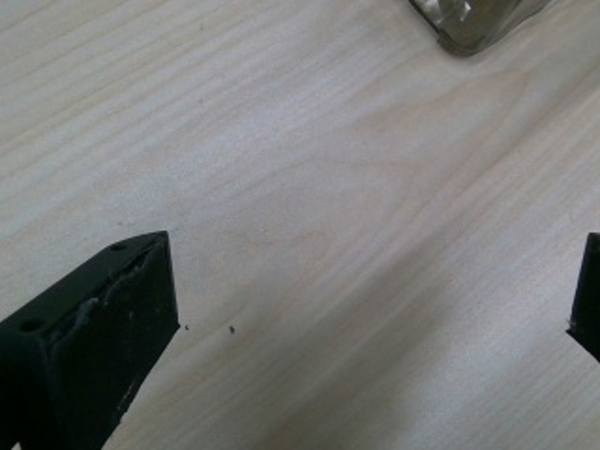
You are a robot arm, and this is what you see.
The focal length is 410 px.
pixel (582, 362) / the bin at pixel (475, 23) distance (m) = 0.12
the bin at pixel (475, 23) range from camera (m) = 0.13
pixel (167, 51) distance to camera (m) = 0.14
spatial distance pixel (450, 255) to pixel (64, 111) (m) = 0.13
